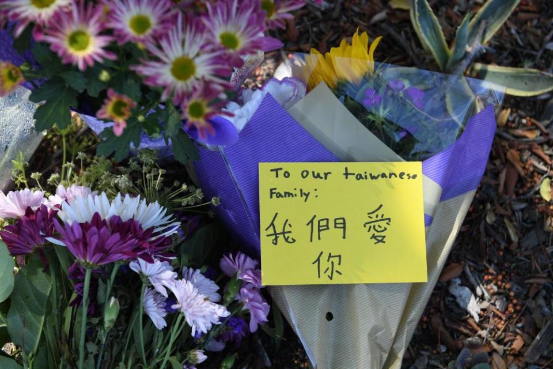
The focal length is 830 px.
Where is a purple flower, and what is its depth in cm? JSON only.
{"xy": [102, 239], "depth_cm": 62.5}
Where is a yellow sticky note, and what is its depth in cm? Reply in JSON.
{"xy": [341, 223], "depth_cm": 76.1}
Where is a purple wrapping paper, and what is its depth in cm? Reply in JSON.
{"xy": [304, 147], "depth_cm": 75.3}
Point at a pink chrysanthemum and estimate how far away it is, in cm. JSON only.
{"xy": [182, 62], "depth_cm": 56.5}
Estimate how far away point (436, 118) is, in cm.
77.1
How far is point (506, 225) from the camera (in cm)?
93.4
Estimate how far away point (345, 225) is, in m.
0.761
